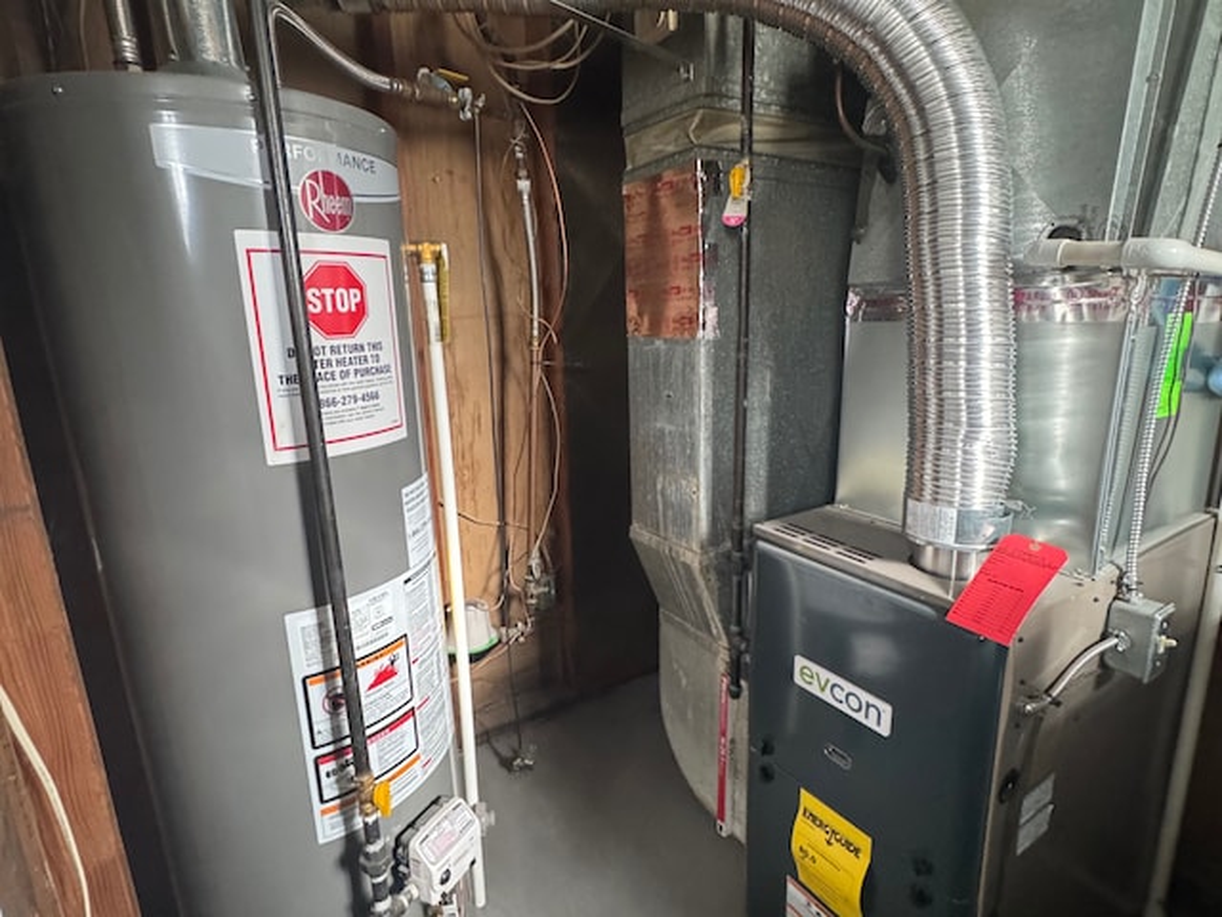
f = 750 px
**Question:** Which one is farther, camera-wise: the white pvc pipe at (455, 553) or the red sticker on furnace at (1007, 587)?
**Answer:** the white pvc pipe

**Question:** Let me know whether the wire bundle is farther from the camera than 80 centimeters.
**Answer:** yep

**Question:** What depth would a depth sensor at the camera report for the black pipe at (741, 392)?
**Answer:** approximately 128 centimeters

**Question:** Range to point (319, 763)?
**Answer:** approximately 98 centimeters

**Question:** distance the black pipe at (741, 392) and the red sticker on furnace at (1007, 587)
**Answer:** approximately 52 centimeters

